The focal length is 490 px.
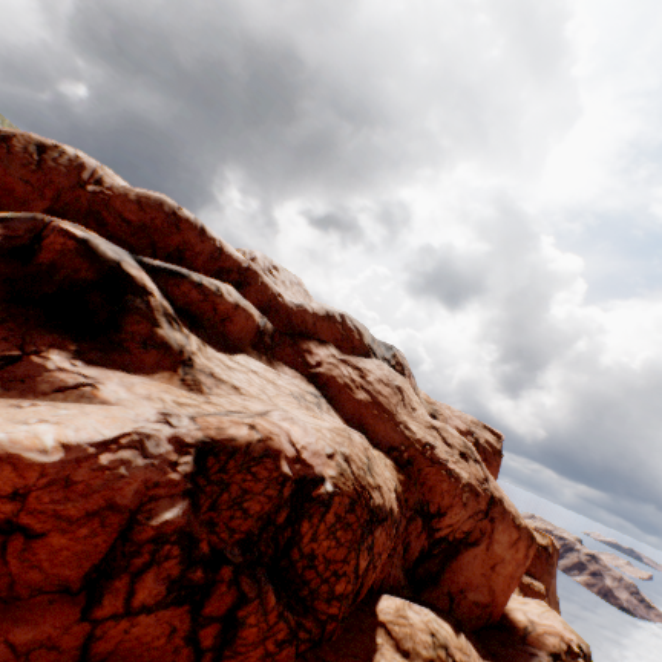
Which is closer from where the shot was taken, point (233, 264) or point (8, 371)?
point (8, 371)

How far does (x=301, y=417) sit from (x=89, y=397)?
821 cm

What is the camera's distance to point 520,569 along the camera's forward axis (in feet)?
113

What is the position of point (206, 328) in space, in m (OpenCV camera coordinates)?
(-6.36, 0.06, 26.39)

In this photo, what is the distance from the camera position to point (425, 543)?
94.9ft

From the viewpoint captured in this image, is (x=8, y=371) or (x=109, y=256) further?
(x=109, y=256)

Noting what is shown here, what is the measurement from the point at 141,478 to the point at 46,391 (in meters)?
5.51

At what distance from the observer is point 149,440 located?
16171 mm

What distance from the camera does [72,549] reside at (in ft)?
46.1

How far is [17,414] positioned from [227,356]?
35.3 ft

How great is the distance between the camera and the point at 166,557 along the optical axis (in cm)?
1461

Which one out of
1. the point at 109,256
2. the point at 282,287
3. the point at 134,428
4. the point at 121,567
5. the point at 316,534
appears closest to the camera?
the point at 121,567

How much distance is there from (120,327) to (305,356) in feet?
39.5

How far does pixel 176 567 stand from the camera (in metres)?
14.6

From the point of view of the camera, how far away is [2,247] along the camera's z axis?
22.8 meters

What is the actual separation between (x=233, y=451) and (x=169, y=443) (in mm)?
2170

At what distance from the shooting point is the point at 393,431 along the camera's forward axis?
30668 millimetres

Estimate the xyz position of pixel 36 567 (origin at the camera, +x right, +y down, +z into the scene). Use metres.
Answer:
(-8.06, 6.62, 13.79)

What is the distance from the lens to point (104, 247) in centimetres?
2366

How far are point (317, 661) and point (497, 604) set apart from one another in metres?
21.5

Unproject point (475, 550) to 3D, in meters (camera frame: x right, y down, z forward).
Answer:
(10.24, 15.58, 32.41)

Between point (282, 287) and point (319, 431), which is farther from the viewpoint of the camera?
point (282, 287)

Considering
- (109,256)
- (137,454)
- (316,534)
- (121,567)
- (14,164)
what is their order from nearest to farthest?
(121,567)
(137,454)
(316,534)
(109,256)
(14,164)
